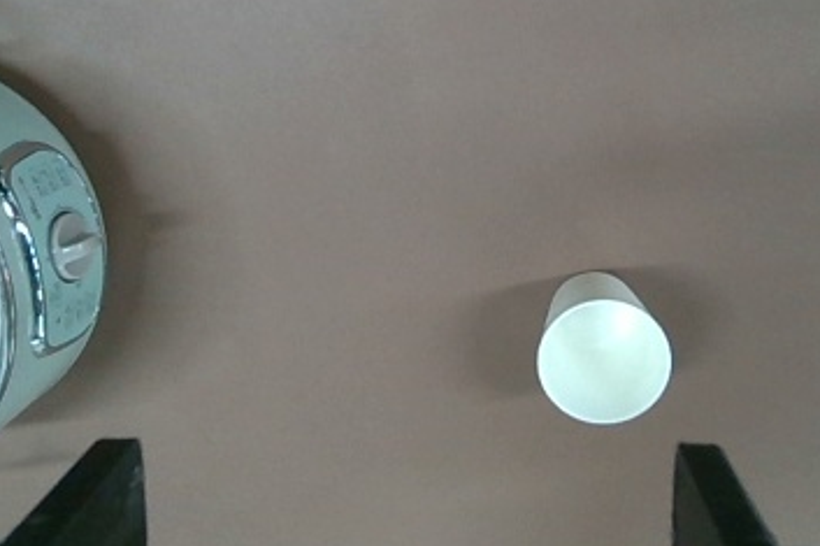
How wide do my fingers need to spread to hold the cup in m? Just the number.

0.080

